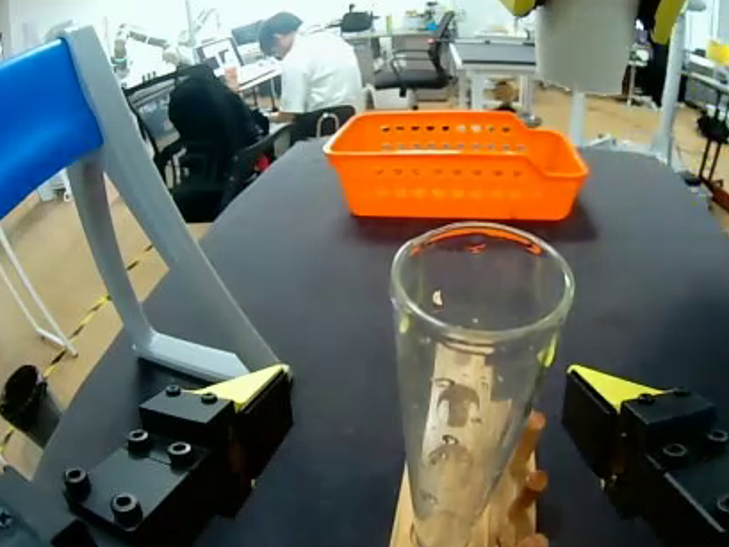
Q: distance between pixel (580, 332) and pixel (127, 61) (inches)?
~117.7in
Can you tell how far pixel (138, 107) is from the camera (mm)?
~1025mm
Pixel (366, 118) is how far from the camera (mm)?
~495mm
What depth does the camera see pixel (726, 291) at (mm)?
~255mm
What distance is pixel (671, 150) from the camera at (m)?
~1.686m
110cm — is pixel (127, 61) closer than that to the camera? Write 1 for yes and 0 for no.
0
